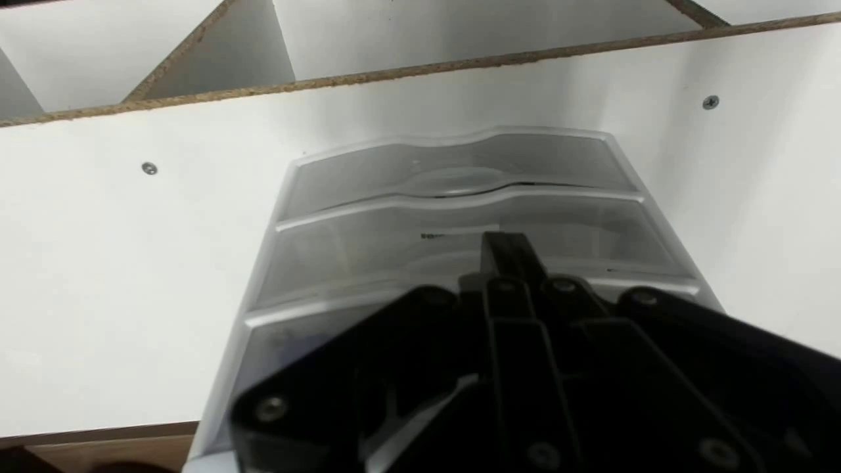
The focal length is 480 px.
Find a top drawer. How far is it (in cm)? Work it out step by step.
Location: (497, 158)
Edge pixels: (291, 181), (614, 155)
Span in pixels = √((614 - 291)² + (181 - 155)²) = 324 px
Actual span ≈ 16.2 cm
Depth = focal length · actual span / span in pixels = 480 · 16.2 / 324 = 24.0 cm
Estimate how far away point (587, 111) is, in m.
0.25
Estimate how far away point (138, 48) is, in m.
0.49
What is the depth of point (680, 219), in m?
0.29
